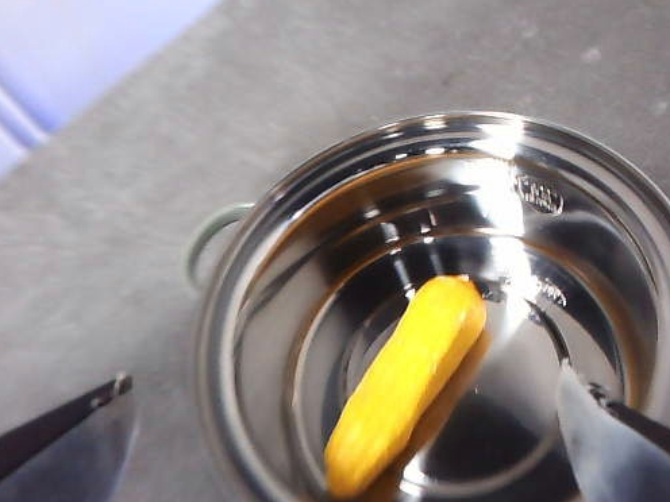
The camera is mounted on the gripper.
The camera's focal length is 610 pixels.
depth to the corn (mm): 310
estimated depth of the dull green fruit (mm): dull green fruit not visible
